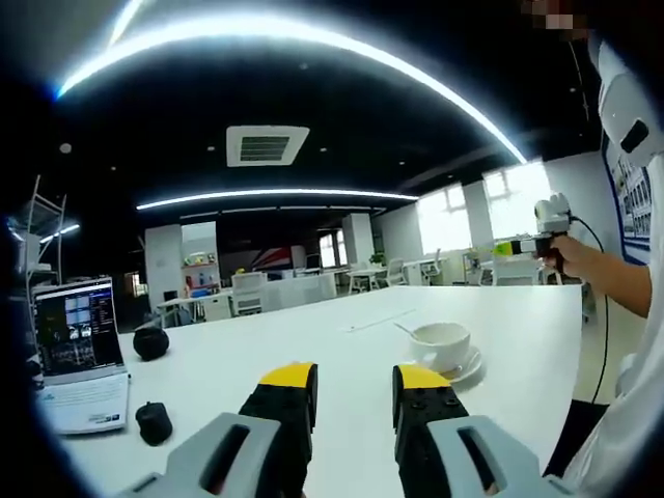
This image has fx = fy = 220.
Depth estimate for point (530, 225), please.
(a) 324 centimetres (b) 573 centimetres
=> a
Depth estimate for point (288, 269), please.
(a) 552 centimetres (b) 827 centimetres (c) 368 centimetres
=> a
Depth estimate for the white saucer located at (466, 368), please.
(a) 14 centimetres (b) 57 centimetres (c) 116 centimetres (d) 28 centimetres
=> d
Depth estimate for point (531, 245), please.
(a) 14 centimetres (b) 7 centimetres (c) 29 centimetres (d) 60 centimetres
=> c
